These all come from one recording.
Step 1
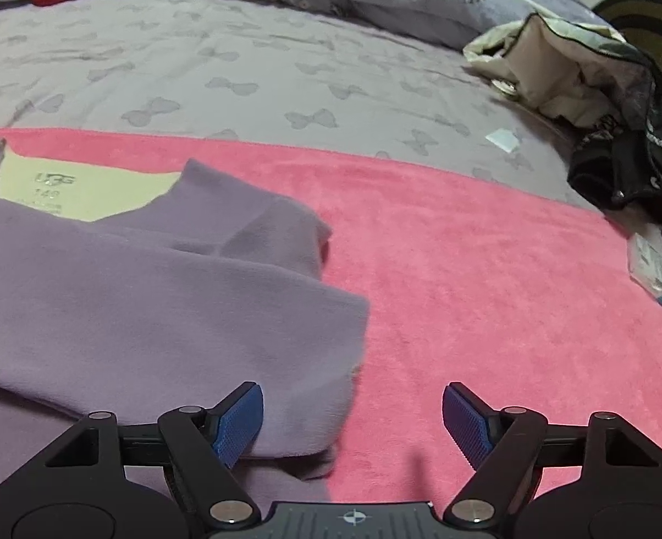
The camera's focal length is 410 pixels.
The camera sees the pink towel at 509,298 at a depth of 0.292 m.
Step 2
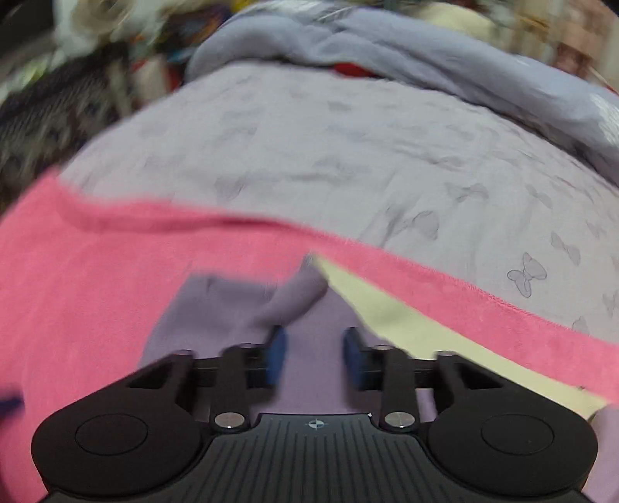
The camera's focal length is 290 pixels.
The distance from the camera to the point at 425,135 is 0.345 m.
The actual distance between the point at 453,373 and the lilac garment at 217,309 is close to 0.112 m.
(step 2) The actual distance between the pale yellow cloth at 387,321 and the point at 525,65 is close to 0.688 m.
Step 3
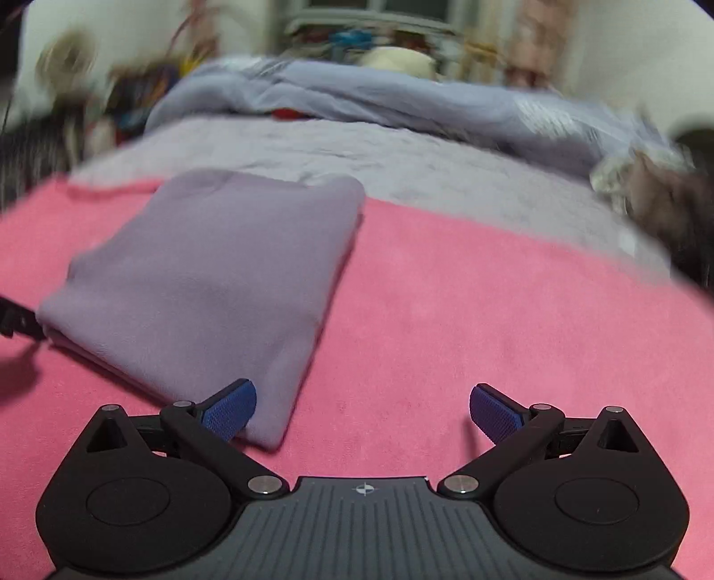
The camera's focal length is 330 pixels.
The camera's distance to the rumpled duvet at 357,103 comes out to 0.720 m.
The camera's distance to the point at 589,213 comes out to 0.525 m.
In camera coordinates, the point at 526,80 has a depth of 1.443 m.
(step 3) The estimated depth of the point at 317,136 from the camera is 0.594 m.
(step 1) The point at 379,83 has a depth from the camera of 0.513 m.
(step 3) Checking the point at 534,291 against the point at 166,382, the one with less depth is the point at 166,382.
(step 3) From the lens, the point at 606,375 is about 0.204 m away.
